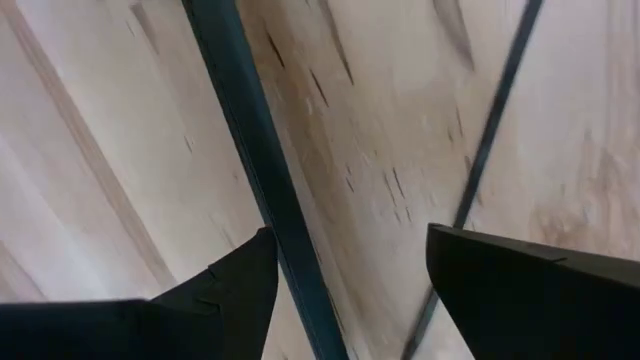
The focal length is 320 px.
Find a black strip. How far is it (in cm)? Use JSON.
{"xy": [214, 18], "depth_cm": 12.3}
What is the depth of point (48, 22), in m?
0.13
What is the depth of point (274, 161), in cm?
14.4
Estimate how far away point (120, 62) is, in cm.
13.3
